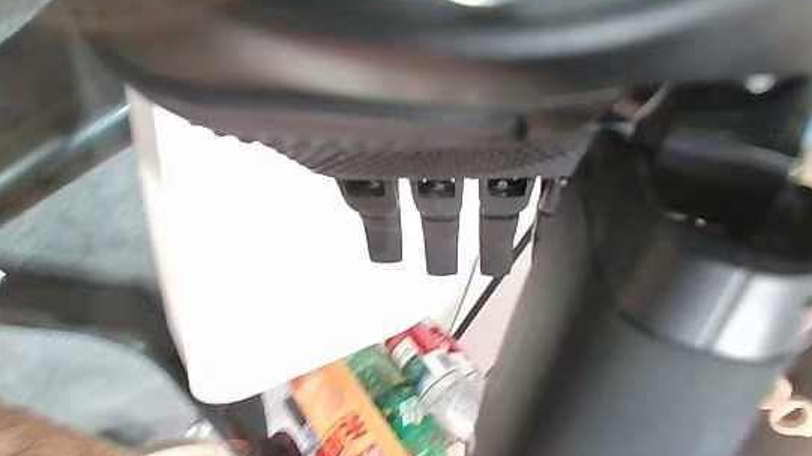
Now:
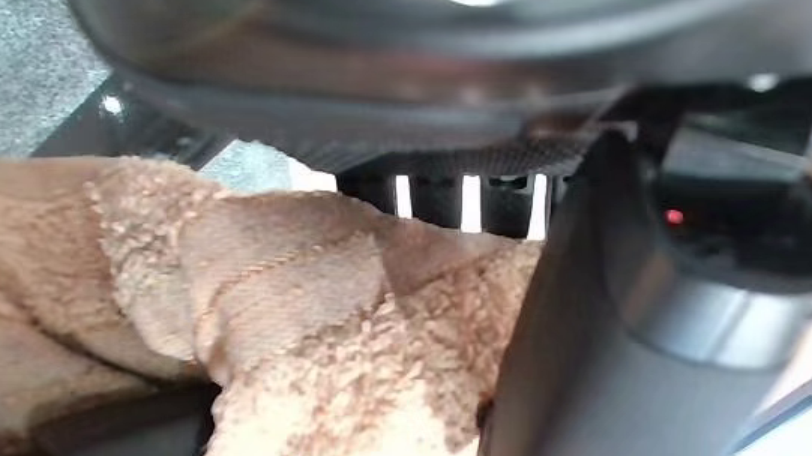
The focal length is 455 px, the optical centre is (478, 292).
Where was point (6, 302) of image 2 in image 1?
out of view
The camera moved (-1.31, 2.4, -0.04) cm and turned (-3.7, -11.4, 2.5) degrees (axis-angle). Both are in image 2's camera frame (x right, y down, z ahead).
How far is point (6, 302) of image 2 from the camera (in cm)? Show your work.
Same point in image 1: out of view, so can't triangulate
Depth by eye ≈ 10.2 cm
